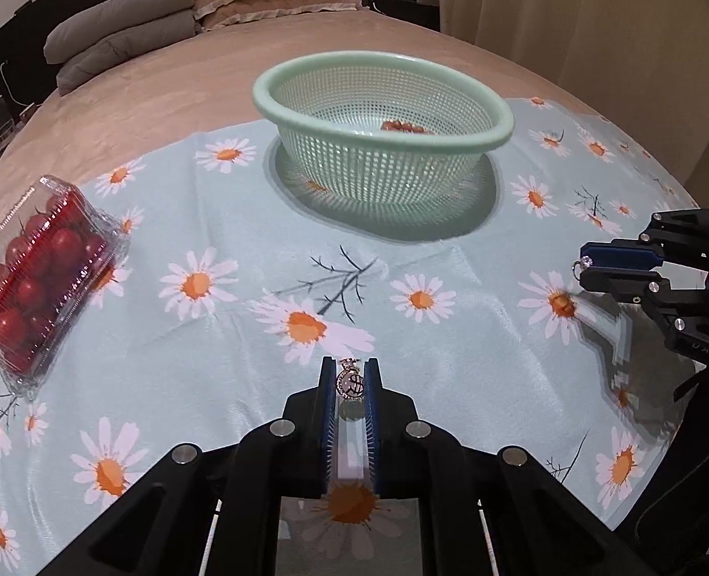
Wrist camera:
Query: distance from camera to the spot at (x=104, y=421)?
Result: 13cm
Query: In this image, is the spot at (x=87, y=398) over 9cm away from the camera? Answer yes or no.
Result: Yes
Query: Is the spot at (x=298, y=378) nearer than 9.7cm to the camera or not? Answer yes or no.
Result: No
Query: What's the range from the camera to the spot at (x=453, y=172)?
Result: 20cm
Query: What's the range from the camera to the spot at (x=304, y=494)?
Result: 7cm
